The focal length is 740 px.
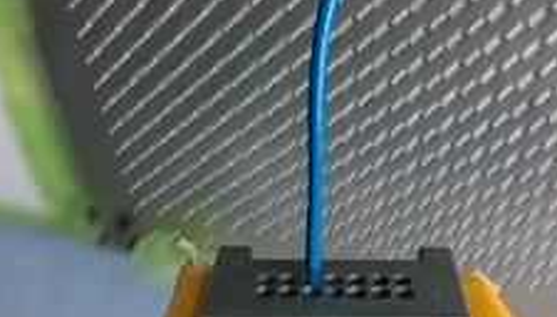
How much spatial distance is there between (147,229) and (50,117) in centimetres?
11.7

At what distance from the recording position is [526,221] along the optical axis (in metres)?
0.466

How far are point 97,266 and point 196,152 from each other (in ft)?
0.768

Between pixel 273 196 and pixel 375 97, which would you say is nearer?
pixel 375 97

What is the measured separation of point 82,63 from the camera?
50.0 centimetres

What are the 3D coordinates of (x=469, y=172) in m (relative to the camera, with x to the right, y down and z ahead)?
(0.118, 0.008, 0.456)

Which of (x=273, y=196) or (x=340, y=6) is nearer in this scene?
(x=340, y=6)

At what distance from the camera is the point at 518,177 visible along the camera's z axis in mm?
444

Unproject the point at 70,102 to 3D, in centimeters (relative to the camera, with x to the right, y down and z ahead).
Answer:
(-14.4, -3.8, 53.1)

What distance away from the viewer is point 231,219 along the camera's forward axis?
1.840 feet

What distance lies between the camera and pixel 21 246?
2.344 feet

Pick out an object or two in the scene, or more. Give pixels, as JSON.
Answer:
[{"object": "connector", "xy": [335, 305]}]

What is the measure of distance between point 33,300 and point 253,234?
30.7 centimetres

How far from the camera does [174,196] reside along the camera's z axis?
0.565m

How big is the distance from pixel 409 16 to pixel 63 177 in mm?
322

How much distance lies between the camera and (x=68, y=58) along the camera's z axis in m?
0.501

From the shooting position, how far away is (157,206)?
22.83 inches

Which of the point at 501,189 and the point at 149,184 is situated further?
the point at 149,184
